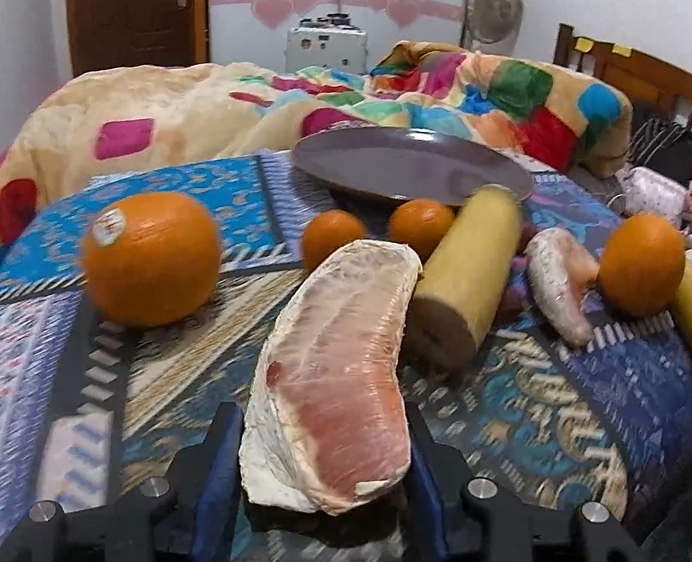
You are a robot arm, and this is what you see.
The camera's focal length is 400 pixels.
[INFO] closest to lens, point <1, 145> or the wrapped pomelo wedge at <332, 388>: The wrapped pomelo wedge at <332, 388>.
[INFO] point <350, 125> camera distance: 0.49 m.
[INFO] distance from the wrapped pomelo wedge at <332, 388> to point <350, 125>: 0.44 m.
[INFO] Distance (point <35, 136>, point <100, 349>): 0.60 m.
[INFO] camera-to-point <32, 50> distance: 1.42 m.
[INFO] distance from point <496, 24> to point <121, 88>: 1.70 m.
[INFO] measured depth of point <100, 349>: 0.15 m.
